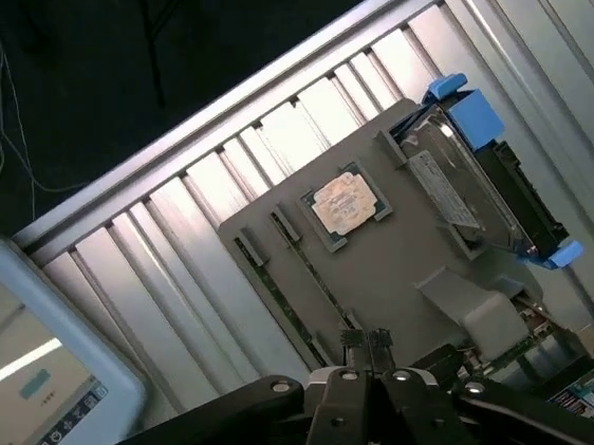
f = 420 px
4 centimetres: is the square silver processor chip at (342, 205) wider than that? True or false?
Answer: true
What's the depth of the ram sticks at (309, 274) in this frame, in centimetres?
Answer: 36.1
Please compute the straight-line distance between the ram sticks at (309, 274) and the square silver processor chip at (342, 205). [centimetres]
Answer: 6.7
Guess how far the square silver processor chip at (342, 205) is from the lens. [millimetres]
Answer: 350
